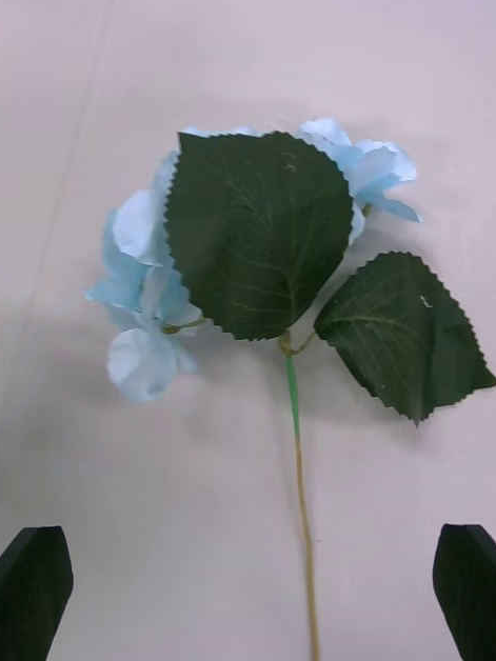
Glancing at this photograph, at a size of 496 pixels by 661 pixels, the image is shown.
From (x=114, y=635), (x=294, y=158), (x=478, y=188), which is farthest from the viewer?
(x=114, y=635)

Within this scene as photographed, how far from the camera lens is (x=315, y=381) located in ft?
0.786

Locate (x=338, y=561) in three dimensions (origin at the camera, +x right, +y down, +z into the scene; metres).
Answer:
(0.052, 0.132, 0.234)

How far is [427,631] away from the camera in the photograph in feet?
0.738

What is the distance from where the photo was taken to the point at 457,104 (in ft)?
0.754

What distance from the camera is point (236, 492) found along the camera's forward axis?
9.69 inches

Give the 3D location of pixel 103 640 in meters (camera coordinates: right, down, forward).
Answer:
(-0.092, 0.199, 0.259)

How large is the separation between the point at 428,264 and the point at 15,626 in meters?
0.230

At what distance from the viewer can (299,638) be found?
0.237 metres

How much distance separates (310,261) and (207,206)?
5.2 cm

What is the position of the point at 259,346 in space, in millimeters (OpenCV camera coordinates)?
(7, 10, 246)

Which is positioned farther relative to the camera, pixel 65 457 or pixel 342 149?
pixel 65 457

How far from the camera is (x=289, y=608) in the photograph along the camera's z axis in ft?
0.783

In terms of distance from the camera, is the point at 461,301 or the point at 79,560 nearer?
the point at 461,301

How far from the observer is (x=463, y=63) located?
23.0 cm

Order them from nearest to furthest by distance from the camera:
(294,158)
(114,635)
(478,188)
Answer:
(294,158) → (478,188) → (114,635)

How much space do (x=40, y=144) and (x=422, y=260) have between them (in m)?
0.257

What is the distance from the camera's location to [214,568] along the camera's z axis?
0.811 ft

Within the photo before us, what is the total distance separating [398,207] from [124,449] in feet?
0.694

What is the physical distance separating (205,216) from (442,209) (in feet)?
0.464

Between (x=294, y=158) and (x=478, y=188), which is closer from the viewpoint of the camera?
(x=294, y=158)

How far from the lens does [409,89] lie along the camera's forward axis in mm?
234
